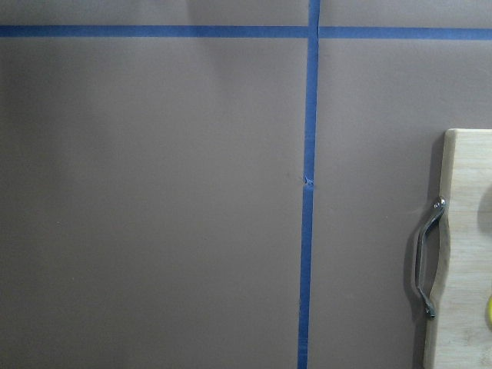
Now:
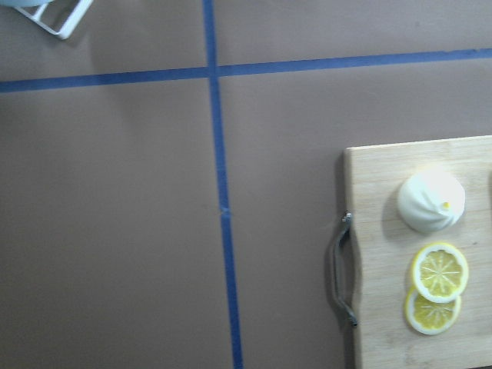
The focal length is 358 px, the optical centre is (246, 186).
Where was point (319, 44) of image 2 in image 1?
[433, 10]
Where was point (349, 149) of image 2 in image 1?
[453, 130]
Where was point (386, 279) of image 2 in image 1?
[473, 273]
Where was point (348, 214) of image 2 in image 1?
[442, 201]
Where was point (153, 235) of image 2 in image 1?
[231, 200]
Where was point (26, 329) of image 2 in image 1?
[97, 279]
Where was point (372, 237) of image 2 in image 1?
[465, 227]
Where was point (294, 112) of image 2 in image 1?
[395, 84]
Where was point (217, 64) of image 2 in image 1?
[319, 25]
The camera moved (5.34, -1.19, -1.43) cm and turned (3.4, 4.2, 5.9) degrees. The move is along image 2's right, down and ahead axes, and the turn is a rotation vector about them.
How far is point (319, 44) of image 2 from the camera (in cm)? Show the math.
In image 1: (433, 10)
Lens distortion: small
Without the rotation = (433, 10) rotated by (-3.4, -4.2, -5.9) degrees = (380, 25)
Shift in x = 380 - 319 = 61 px
Pixels from centre = 380 - 246 = 134 px
Depth = (focal length × move right - pixels from centre × move ahead) / shift = (358 × 5.34 - 134 × (-1.43)) / 61 = (1911.72 - (-191.62)) / 61 = 2103.34 / 61 = 34.5 cm
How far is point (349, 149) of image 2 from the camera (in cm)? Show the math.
In image 1: (453, 130)
Lens distortion: small
Without the rotation = (453, 130) rotated by (-3.4, -4.2, -5.9) degrees = (412, 135)
Shift in x = 412 - 349 = 63 px
Pixels from centre = 412 - 246 = 166 px
Depth = (focal length × move right - pixels from centre × move ahead) / shift = (358 × 5.34 - 166 × (-1.43)) / 63 = (1911.72 - (-237.38)) / 63 = 2149.1 / 63 = 34.1 cm
